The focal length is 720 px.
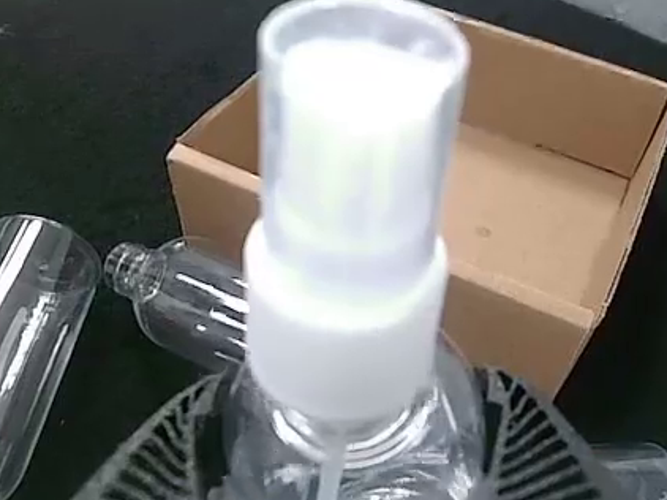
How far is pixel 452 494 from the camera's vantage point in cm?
11.1

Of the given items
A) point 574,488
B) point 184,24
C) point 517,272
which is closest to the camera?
point 574,488

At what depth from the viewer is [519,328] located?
219mm

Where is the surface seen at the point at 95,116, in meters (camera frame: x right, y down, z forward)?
(-0.111, -0.063, 0.345)

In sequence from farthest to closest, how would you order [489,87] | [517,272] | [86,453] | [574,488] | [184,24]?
[184,24], [489,87], [517,272], [86,453], [574,488]

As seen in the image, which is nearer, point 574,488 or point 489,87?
point 574,488

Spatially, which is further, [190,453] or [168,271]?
[168,271]

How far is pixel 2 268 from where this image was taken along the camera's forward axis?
0.792 feet

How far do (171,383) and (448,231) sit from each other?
0.411ft

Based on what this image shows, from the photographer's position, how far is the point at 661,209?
30.8cm

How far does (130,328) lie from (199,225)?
0.047m

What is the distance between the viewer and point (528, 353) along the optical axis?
224 millimetres

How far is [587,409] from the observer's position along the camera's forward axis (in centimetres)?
24.4

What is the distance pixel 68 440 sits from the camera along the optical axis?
239 mm

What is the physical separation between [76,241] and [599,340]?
0.632 ft

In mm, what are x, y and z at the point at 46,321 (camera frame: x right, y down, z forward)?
(-94, 24, 240)

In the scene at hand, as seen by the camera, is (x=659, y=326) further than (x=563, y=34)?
No

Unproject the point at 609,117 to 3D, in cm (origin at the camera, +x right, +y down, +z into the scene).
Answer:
(12.2, -5.9, 31.4)

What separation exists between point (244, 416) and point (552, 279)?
19.5 centimetres

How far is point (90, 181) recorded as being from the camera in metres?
0.317

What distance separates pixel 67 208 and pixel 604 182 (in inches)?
9.20

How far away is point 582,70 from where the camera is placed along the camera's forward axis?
310 mm
